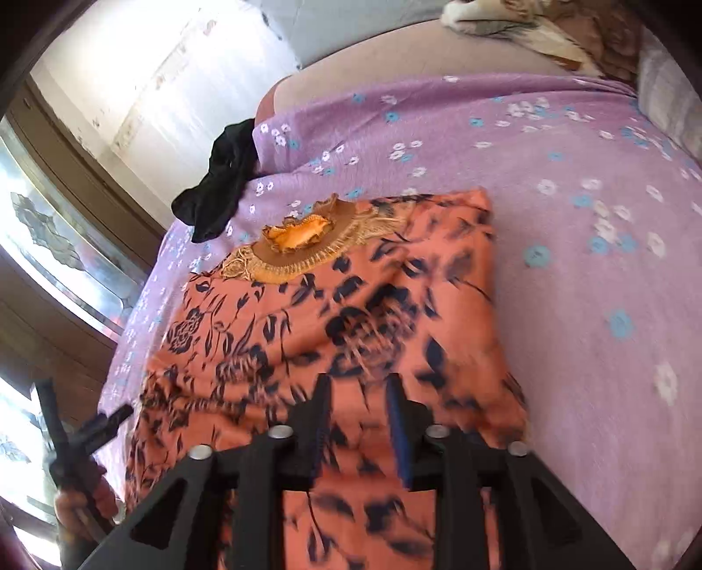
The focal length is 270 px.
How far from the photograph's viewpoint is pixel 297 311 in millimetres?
231

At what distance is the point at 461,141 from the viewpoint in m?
0.298

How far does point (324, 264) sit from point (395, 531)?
0.760 ft

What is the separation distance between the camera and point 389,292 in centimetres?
19.2

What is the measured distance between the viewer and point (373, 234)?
25.0 centimetres

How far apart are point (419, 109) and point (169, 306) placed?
23.31 inches

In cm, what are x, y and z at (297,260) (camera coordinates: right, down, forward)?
(-6.6, -5.5, 29.3)

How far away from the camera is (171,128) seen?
2.956ft

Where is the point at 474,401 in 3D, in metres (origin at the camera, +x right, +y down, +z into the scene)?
(0.058, 0.046, 0.119)

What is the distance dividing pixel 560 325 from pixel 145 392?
16.91 inches

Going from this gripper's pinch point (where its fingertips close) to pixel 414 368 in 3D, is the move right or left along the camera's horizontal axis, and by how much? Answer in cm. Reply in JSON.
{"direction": "right", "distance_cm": 3.1}

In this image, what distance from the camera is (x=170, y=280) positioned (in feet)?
1.752

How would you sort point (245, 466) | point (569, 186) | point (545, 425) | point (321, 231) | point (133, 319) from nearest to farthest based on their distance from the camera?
1. point (245, 466)
2. point (545, 425)
3. point (569, 186)
4. point (321, 231)
5. point (133, 319)

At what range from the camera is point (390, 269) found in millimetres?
194

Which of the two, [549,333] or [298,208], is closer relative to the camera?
[549,333]

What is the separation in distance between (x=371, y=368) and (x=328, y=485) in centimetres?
8.1

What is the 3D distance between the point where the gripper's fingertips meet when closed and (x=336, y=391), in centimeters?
4.5

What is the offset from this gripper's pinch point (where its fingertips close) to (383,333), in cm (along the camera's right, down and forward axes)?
(1.7, -2.1, 5.0)

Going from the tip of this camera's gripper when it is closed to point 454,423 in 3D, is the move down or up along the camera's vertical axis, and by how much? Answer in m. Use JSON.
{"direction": "down", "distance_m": 0.020}

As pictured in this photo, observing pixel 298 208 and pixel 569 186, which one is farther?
pixel 298 208

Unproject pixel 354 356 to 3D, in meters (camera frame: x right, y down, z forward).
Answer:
(-0.001, 0.032, 0.182)

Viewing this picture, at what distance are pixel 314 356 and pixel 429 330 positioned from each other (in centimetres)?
9.1

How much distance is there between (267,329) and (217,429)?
107mm

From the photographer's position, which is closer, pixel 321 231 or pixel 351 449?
pixel 351 449

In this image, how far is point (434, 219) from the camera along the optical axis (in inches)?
7.59

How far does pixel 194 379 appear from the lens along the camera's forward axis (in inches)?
9.49

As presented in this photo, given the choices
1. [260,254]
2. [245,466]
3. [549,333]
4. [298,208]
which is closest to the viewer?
[245,466]
